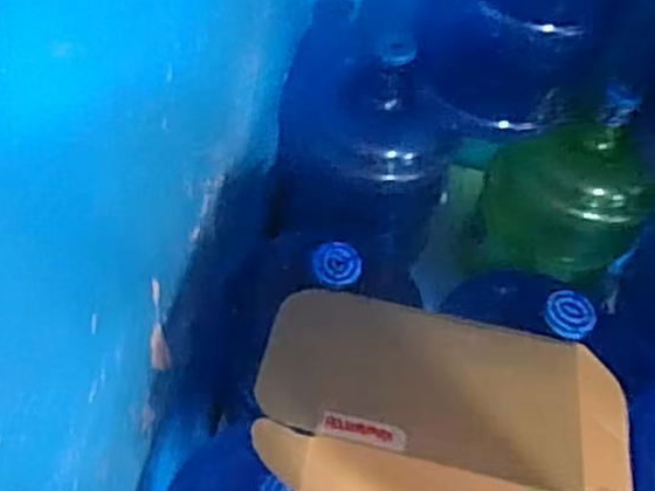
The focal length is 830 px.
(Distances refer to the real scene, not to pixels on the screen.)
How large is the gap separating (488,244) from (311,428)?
2.014 ft

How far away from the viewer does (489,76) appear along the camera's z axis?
1.127 metres

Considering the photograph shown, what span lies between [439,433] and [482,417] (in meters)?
0.043

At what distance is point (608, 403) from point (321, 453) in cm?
30.9

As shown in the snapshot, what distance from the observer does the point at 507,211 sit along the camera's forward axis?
125.3cm

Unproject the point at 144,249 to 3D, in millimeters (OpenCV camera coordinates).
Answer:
(-166, 4, 750)

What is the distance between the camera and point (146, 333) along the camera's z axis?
0.809 metres

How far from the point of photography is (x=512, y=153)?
3.910 feet

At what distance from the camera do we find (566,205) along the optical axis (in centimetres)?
120.3

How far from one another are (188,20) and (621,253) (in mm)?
795

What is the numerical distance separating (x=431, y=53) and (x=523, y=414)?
545mm

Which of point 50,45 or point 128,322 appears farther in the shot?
point 128,322

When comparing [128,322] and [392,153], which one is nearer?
[128,322]

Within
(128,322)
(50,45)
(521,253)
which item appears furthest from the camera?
(521,253)

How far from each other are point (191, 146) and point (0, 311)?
38.4 cm

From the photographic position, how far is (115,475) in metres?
0.808

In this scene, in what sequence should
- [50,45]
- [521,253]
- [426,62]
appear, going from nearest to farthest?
[50,45], [426,62], [521,253]

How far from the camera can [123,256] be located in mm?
685

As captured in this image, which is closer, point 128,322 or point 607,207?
point 128,322

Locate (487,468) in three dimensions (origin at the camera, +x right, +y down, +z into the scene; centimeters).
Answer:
(14.6, 20.4, 76.5)

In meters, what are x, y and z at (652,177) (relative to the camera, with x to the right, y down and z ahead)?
(0.449, -0.095, 1.152)

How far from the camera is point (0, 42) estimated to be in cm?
41.9

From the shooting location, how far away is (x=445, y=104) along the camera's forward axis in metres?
1.158
